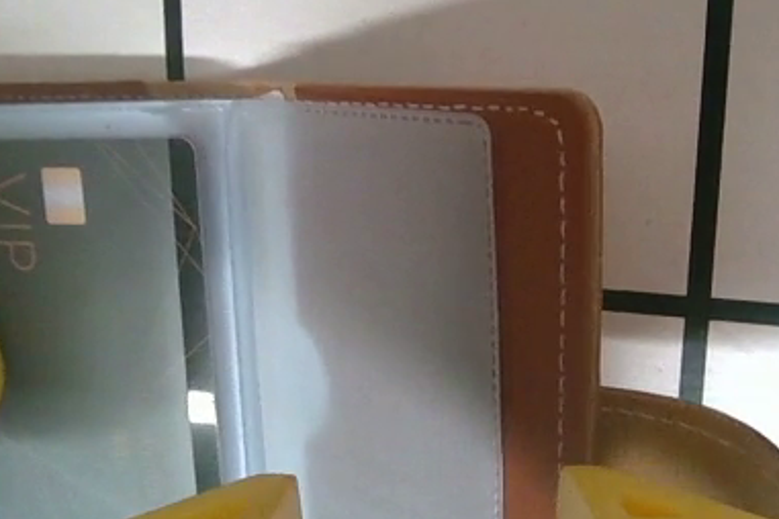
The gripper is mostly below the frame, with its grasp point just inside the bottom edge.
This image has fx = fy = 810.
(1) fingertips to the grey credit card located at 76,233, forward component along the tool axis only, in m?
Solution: 0.067 meters
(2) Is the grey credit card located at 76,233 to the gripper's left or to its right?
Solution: left
